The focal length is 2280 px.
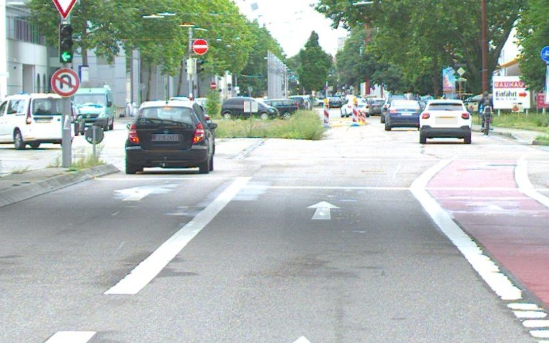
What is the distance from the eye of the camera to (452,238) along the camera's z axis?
2615 centimetres

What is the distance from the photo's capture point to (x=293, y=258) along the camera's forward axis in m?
22.4

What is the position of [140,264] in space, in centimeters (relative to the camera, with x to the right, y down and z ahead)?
(-125, 87, 2142)

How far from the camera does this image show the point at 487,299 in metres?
18.0

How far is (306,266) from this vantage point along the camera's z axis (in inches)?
845

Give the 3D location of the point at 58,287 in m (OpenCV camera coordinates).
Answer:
(-1.75, 0.94, 18.69)

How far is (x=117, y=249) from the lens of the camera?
925 inches

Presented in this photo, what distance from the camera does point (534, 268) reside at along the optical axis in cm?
2162

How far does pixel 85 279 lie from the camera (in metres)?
19.6

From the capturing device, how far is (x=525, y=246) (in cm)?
2493

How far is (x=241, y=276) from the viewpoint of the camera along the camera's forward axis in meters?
19.9
